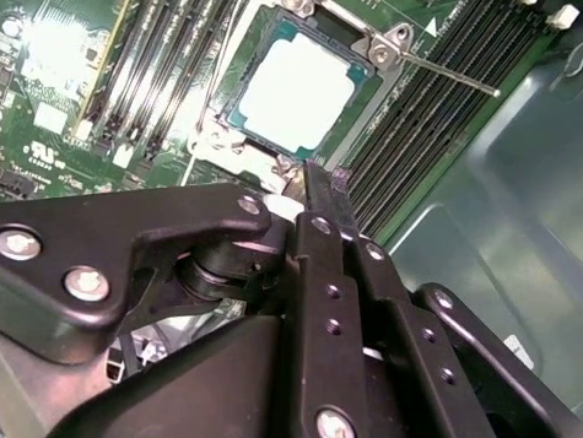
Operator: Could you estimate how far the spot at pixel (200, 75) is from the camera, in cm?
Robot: About 22.0 cm
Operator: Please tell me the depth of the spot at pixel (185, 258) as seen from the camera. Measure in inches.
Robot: About 4.3 in
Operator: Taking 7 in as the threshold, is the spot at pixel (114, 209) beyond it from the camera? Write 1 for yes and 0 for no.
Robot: 0
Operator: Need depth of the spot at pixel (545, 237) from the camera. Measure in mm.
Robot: About 188 mm
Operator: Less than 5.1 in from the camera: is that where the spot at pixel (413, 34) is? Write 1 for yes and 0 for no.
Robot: 0
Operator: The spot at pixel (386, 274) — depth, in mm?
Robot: About 120 mm
